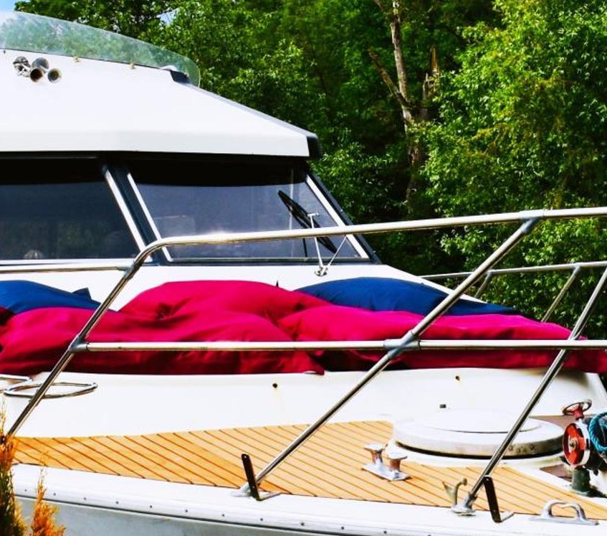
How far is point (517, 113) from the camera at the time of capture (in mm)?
23192

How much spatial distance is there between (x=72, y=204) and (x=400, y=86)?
25100mm

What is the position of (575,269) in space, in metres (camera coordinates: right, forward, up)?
(1.25, 6.39, -0.01)

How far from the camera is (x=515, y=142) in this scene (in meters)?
23.5

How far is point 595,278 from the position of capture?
2148cm

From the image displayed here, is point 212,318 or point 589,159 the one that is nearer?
point 212,318

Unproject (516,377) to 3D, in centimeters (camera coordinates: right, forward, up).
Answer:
(88, 573, -45)

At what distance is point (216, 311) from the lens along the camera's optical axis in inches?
216

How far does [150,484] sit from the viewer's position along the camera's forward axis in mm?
4593

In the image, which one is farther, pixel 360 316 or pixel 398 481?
pixel 360 316

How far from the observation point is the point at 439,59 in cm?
3286

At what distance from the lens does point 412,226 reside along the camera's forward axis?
4115mm

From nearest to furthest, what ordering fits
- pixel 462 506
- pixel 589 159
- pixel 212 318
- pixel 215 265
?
1. pixel 462 506
2. pixel 212 318
3. pixel 215 265
4. pixel 589 159

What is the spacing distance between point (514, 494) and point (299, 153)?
3753 millimetres

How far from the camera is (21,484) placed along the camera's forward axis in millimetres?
4776

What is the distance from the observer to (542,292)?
72.6ft

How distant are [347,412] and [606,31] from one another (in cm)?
1754

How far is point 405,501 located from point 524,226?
95cm

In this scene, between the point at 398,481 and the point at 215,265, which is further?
the point at 215,265

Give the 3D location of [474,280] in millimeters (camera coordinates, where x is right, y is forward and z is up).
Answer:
(509, 4152, -36)

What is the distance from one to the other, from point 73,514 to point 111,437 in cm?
58

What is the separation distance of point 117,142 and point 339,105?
27.2m

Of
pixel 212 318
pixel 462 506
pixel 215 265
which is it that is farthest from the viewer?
pixel 215 265
